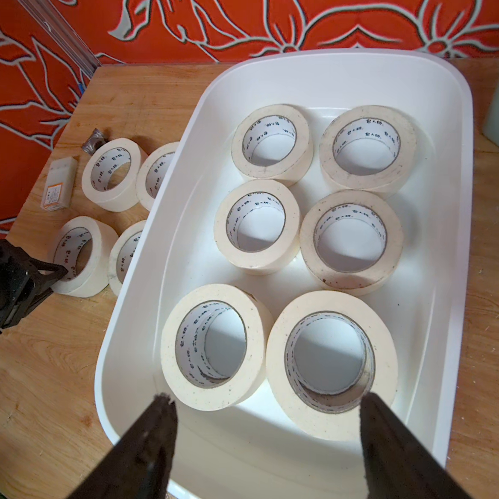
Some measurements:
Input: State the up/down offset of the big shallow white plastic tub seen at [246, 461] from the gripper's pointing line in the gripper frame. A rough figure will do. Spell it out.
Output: Nine inches down.
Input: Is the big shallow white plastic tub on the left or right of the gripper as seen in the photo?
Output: Left.
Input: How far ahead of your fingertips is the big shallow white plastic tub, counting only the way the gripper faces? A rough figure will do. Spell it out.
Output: Four inches.
